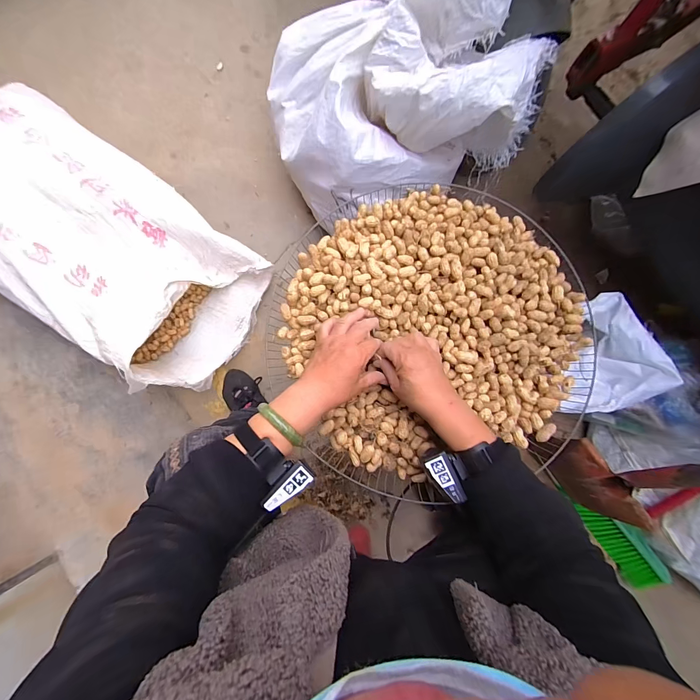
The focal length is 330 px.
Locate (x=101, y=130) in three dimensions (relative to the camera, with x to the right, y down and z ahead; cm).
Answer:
(-73.0, -64.4, 95.6)

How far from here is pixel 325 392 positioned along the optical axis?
1.362ft

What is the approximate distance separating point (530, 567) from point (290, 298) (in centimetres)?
46.0

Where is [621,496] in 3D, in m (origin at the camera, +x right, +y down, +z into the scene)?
(0.528, 0.285, 0.634)

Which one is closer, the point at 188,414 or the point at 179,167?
the point at 188,414

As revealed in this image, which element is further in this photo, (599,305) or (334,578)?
(599,305)

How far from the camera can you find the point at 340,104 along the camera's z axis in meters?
0.601

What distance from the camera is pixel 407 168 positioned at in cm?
67.8

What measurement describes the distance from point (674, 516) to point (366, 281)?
87.5 cm

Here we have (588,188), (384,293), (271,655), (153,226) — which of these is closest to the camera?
(271,655)

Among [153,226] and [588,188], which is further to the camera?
[588,188]

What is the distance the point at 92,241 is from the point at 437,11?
2.826 ft

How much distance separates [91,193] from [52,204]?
86 mm

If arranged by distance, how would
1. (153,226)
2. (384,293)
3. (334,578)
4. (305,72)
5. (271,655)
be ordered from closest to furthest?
(271,655)
(334,578)
(384,293)
(305,72)
(153,226)

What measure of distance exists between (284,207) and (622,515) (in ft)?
3.650

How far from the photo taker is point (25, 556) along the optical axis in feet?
2.606

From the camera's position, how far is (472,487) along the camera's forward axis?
42.2 cm

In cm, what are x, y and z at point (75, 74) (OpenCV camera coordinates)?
(-82.3, -82.6, 97.3)

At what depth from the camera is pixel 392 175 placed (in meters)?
0.679

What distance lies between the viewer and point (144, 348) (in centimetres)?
85.0

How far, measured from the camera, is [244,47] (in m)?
0.989

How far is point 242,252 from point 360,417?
0.566 m

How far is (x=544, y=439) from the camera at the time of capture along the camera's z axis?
47.7 centimetres
